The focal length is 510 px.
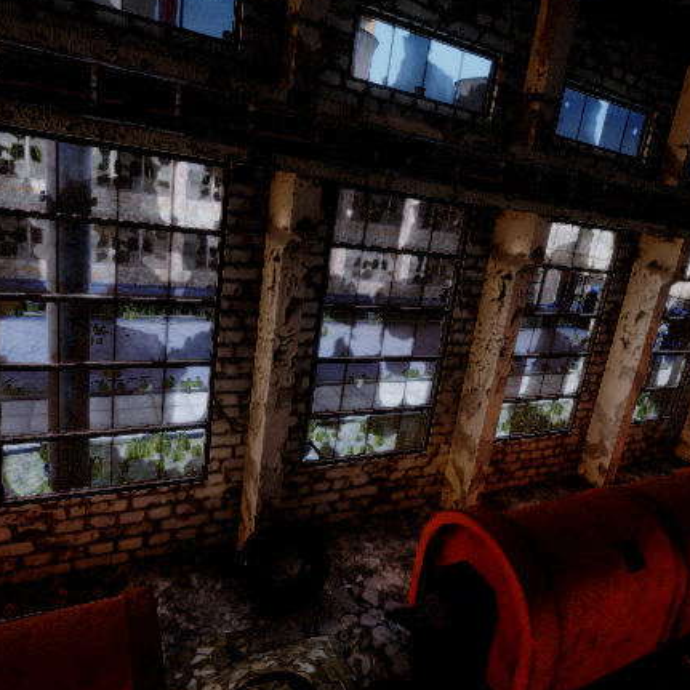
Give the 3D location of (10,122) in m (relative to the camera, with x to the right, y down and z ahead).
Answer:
(-3.42, -2.29, 5.43)

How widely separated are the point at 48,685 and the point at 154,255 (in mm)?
32667

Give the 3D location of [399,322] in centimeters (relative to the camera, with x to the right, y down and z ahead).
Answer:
(329, -135, 3013)

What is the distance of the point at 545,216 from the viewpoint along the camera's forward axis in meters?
8.86

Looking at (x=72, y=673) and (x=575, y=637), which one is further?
(x=575, y=637)

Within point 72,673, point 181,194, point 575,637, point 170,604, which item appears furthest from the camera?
point 181,194

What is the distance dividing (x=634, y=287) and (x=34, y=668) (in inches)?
499

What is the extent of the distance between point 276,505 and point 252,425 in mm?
1369

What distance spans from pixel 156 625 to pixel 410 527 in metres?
6.43

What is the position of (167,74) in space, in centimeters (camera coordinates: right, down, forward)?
(-200, -308, 588)

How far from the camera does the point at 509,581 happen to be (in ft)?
20.8

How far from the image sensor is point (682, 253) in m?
10.9

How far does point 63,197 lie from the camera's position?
24.5 ft

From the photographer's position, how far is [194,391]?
16711 mm

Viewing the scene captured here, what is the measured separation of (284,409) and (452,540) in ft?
10.7

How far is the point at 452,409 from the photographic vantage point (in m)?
10.7

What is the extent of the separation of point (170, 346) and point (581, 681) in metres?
17.7

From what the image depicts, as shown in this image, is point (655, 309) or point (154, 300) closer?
point (154, 300)

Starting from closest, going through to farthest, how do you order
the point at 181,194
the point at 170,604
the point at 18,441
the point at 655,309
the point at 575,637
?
1. the point at 575,637
2. the point at 18,441
3. the point at 170,604
4. the point at 655,309
5. the point at 181,194

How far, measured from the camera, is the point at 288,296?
24.7 feet

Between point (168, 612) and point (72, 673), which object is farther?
point (168, 612)

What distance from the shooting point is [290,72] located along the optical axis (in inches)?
274

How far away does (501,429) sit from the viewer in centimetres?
1682
